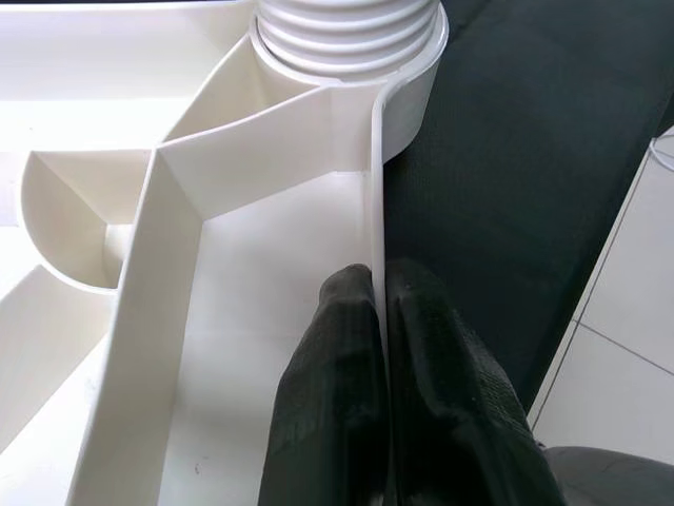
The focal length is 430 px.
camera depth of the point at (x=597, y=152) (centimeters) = 16.7
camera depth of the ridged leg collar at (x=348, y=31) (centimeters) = 11.1
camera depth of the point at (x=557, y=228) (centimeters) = 15.2
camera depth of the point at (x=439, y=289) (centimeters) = 7.6
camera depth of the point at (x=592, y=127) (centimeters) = 17.2
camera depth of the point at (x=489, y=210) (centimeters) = 15.7
